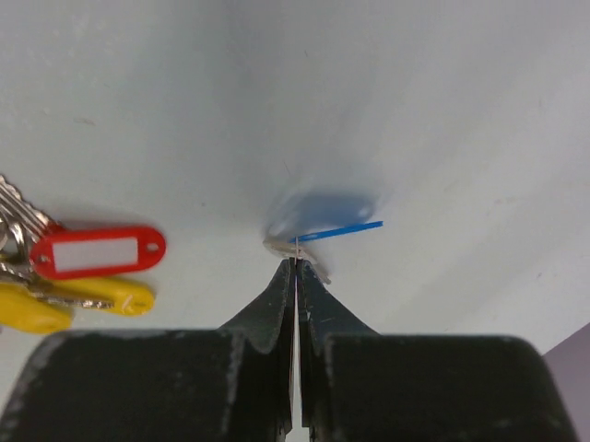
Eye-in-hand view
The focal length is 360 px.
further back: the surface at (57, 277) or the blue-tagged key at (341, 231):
The blue-tagged key at (341, 231).
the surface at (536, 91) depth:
6.5 inches.
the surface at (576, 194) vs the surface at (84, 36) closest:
The surface at (84, 36).
